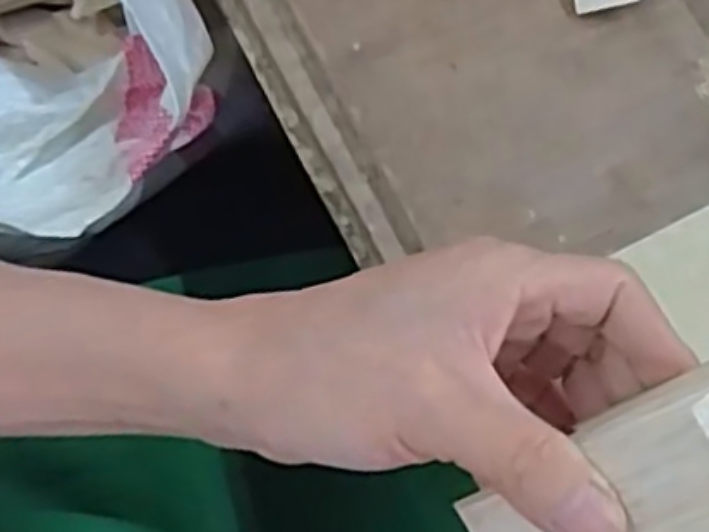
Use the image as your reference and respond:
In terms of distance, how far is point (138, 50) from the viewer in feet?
1.572

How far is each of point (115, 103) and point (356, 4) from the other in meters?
0.119

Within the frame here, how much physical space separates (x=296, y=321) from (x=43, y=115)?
228 millimetres

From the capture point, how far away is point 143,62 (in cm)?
47.7

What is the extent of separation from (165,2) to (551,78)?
176mm

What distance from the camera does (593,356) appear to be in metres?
0.305

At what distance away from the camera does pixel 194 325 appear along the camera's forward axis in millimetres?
293

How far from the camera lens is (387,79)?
1.489ft

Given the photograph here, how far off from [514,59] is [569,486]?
25.1cm

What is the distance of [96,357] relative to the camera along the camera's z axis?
29.7cm

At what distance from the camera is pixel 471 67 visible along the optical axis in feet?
1.489

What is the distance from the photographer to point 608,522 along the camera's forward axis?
25.5 cm

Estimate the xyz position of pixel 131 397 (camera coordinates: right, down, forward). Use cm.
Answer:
(-6.3, 3.7, 29.6)

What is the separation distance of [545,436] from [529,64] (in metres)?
0.241

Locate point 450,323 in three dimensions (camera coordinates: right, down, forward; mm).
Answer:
(26, 15, 266)

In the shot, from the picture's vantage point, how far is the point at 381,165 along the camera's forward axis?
43.8cm

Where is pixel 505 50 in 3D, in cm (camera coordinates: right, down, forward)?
(7.0, -9.9, 45.7)
